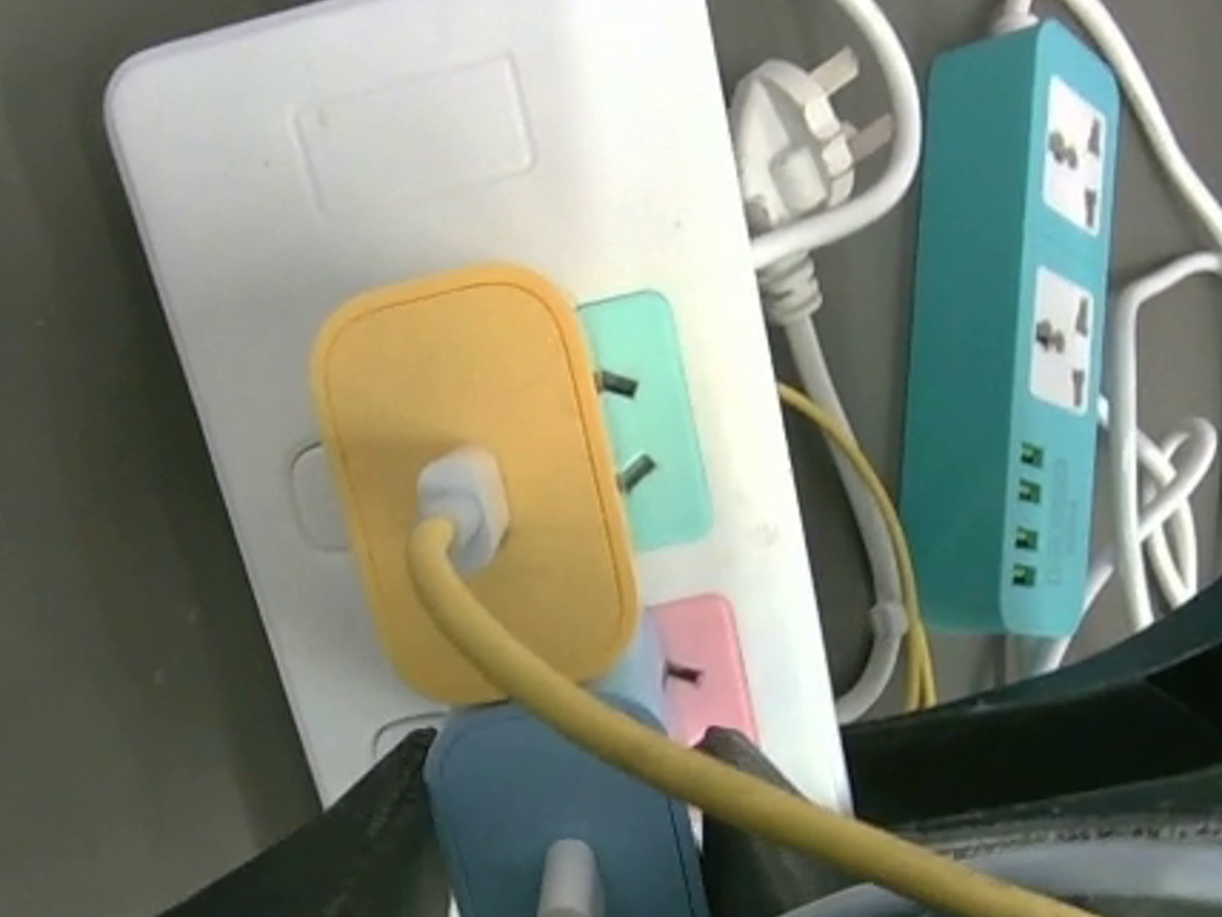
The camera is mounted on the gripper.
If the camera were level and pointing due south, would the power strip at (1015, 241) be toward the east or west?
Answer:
west
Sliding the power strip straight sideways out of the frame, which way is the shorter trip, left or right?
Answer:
right
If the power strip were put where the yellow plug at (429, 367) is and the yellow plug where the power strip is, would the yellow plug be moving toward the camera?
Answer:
no
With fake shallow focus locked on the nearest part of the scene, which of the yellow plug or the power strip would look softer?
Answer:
the power strip
